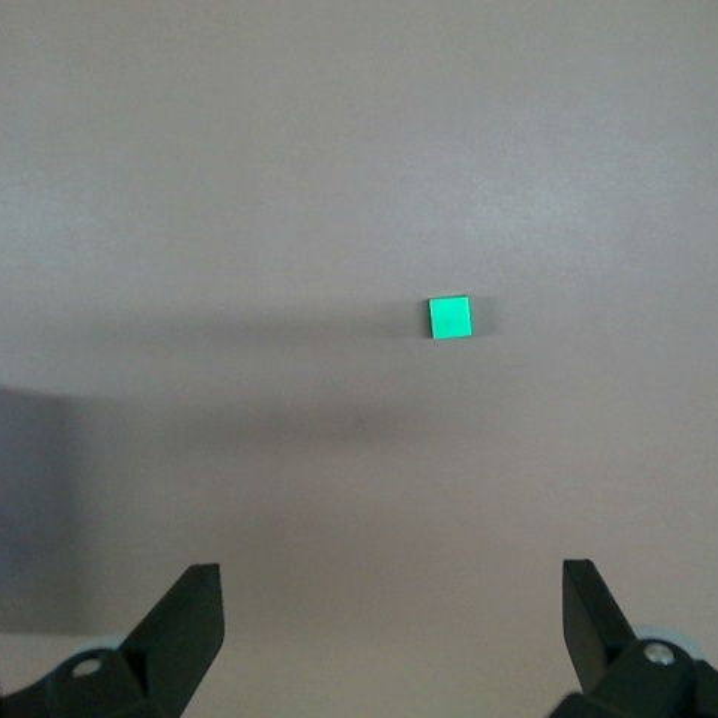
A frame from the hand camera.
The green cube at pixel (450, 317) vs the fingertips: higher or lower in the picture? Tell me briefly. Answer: The green cube at pixel (450, 317) is higher in the picture.
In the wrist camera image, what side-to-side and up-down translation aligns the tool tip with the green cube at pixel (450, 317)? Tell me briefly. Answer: You'd go 32 mm to the right and 57 mm up.
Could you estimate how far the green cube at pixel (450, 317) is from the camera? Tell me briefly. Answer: The green cube at pixel (450, 317) sits about 528 mm away.
